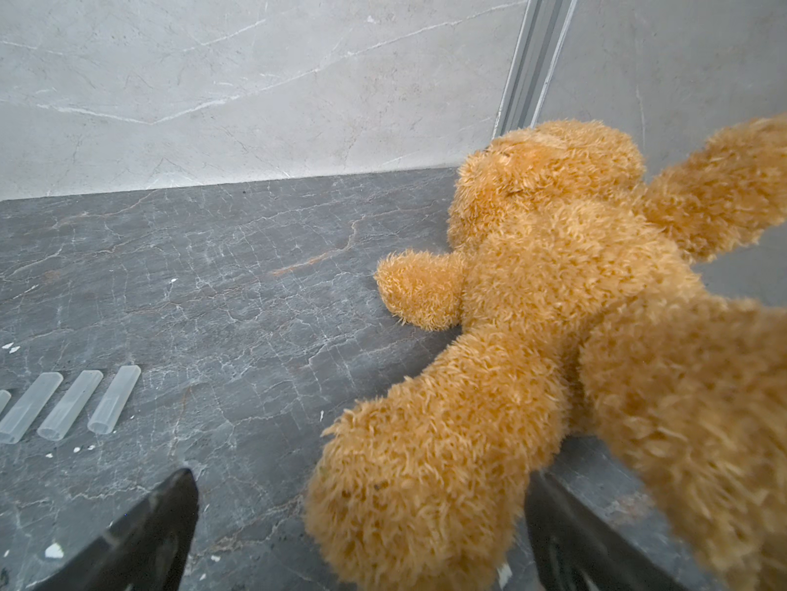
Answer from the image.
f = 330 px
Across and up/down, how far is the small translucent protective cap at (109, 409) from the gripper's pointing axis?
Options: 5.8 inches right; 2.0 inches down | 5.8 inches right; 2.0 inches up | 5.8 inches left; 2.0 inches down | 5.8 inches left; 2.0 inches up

5.8 inches left; 2.0 inches down

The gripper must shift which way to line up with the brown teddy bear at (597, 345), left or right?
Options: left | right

right

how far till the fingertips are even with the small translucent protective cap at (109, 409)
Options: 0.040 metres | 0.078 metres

0.078 metres

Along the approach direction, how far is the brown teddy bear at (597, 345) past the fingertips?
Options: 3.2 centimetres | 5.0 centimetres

5.0 centimetres

